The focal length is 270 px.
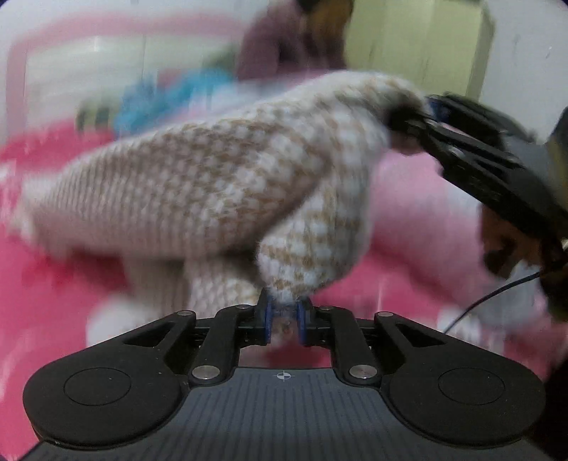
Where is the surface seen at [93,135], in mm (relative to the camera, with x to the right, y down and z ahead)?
(-707, -354, 715)

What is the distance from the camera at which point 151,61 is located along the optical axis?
95.3 centimetres

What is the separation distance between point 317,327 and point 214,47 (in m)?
1.498

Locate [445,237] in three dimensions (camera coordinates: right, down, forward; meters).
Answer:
(0.260, 0.006, 0.379)

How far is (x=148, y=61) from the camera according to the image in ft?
3.095

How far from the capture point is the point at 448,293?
0.399 metres

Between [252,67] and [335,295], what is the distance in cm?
59.4

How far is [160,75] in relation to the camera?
1.007 metres

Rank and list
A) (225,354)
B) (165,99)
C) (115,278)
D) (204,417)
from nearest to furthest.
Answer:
(204,417), (225,354), (115,278), (165,99)

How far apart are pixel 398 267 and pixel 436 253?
73 mm

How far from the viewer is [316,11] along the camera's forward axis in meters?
0.552

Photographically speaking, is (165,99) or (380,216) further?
(165,99)

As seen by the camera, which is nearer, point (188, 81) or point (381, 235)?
point (381, 235)

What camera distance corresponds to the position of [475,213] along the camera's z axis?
13.45 inches

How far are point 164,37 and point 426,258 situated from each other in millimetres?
1417

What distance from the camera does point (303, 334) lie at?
0.319 ft

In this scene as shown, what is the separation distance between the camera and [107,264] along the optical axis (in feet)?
1.045

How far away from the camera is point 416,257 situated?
42.8 cm

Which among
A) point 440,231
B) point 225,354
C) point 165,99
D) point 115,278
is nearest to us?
point 225,354

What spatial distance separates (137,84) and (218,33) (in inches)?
21.79

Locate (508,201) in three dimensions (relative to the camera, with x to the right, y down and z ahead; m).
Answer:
(0.136, -0.020, 0.119)

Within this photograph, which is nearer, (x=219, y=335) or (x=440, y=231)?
(x=219, y=335)

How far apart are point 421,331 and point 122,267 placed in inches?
14.69
